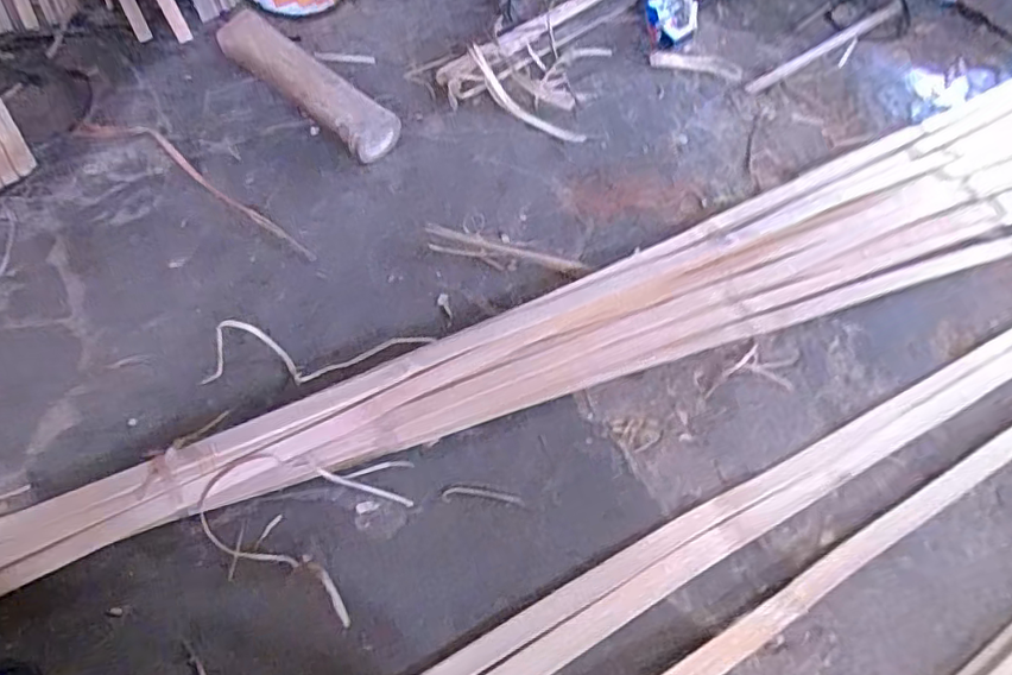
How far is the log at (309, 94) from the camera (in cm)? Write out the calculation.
Opposite edges: (228, 20), (392, 150)
Real size ≈ 28.4 cm
Size in the image = √((392 - 228)² + (150 - 20)²) = 209 px
Focal length ≈ 680 px
Depth = focal length × real size / size in the image = 680 × 28.4 / 209 = 92.4 cm
